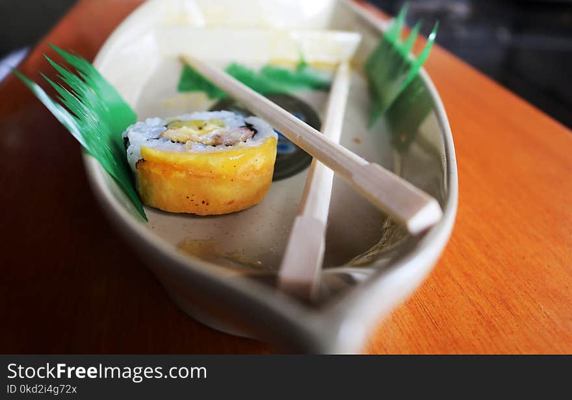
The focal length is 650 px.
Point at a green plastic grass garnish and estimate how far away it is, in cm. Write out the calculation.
Location: (91, 116)
Opposite edges: (49, 45), (145, 220)
Span in pixels = sqrt((145 - 49)^2 + (220 - 45)^2) = 200 px
Physical span: about 6.7 cm
Distance = focal length * physical span / span in pixels = 650 * 6.7 / 200 = 21.8 cm
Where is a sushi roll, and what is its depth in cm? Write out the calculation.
Location: (202, 162)
Opposite edges: (128, 160), (273, 162)
Span in pixels = sqrt((273 - 128)^2 + (162 - 160)^2) = 145 px
Physical span: about 4.9 cm
Distance = focal length * physical span / span in pixels = 650 * 4.9 / 145 = 22.0 cm
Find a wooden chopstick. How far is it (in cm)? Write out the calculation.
Location: (337, 156)
Opposite edges: (184, 55), (434, 223)
Span in pixels = sqrt((434 - 184)^2 + (223 - 55)^2) = 301 px
Physical span: about 8.8 cm
Distance = focal length * physical span / span in pixels = 650 * 8.8 / 301 = 19.0 cm
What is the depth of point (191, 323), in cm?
20.0
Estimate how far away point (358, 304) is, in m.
0.153
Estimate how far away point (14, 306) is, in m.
0.202
